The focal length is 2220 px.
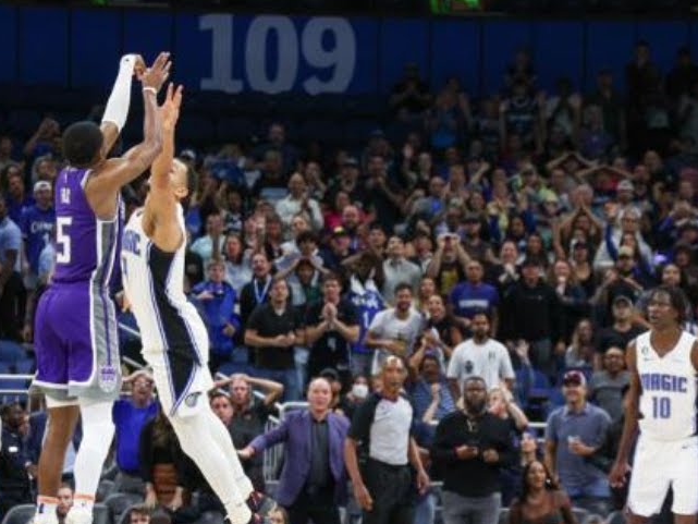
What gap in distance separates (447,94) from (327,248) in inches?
235

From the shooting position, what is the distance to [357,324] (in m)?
21.7

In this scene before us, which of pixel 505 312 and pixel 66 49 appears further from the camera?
pixel 66 49

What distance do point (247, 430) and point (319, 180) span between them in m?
6.10

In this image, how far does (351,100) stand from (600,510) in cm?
1165

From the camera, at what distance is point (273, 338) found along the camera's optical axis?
69.4 feet

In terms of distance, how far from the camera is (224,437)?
38.6ft

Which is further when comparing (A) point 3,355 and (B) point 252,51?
(B) point 252,51

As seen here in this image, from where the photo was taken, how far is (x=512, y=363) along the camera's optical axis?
21.9 m

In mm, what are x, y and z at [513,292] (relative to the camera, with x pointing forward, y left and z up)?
(22164, -1645, -305)

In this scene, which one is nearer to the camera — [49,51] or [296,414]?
[296,414]

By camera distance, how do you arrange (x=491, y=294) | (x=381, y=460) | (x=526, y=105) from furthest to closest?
(x=526, y=105)
(x=491, y=294)
(x=381, y=460)

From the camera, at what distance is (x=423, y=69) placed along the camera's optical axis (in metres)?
30.8

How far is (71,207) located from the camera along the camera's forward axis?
11.6 metres

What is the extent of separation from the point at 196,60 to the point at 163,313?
1909cm

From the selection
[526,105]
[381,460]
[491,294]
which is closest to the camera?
[381,460]

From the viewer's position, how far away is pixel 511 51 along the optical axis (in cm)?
3103

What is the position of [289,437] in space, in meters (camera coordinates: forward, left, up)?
(19.17, 0.52, -1.52)

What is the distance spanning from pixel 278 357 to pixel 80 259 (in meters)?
9.65

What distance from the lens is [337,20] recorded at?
30.7m

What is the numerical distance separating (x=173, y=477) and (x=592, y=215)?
6.89 meters

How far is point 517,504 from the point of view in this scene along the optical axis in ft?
63.8

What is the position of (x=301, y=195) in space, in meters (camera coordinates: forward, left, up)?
(24.35, 0.53, 0.73)
